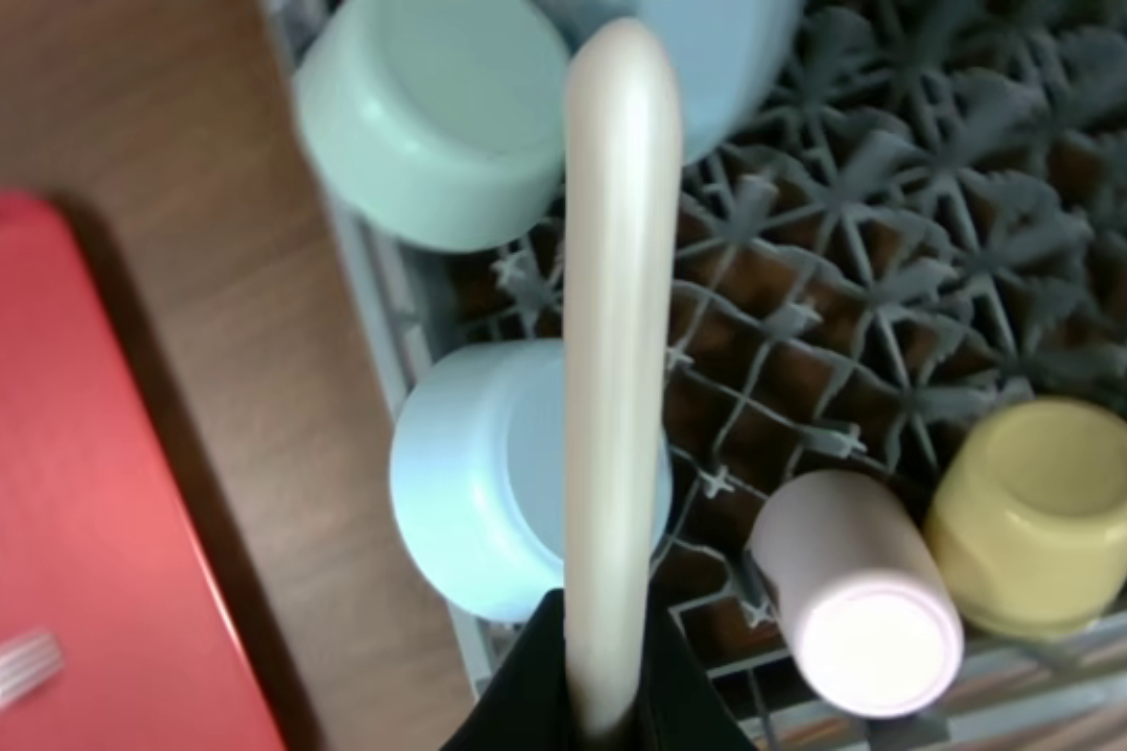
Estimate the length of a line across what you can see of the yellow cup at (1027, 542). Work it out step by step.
True size ≈ 9.3 cm
Endpoints: (985, 627), (1095, 407)
Size in the image = sqrt((1095 - 985)^2 + (627 - 407)^2) = 246 px
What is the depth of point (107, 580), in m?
0.384
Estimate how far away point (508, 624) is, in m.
0.268
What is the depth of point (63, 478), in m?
0.389
